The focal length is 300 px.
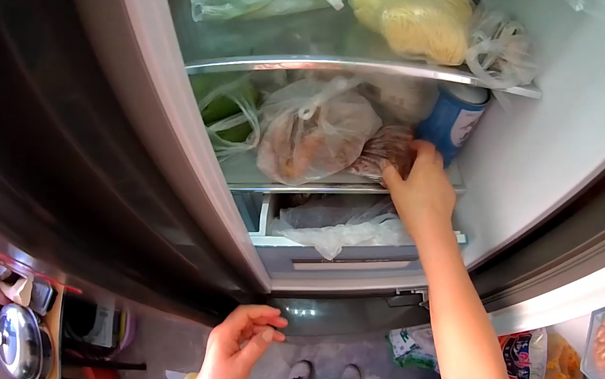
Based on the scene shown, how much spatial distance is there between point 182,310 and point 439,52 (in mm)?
372

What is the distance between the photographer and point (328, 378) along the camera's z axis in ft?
3.925

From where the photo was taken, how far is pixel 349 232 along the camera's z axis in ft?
1.330

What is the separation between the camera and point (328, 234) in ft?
1.290

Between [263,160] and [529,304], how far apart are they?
418 mm

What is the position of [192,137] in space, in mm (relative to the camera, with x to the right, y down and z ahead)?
(-69, -32, 174)

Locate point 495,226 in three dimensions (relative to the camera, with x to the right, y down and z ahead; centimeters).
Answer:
(27.9, 5.2, 36.2)

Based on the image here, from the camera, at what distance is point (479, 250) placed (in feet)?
1.296

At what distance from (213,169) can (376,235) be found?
265 mm

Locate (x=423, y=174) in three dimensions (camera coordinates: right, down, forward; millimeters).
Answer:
(153, -20, 356)

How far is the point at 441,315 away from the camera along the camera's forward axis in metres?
0.303

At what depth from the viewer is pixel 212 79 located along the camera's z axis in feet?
1.428

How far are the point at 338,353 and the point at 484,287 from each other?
1.041 m

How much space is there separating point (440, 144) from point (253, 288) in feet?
1.239

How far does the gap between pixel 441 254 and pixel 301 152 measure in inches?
9.19

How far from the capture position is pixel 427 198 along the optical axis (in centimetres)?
34.0

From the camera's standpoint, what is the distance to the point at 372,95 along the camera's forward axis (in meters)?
0.492

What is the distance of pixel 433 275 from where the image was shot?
31.6 centimetres
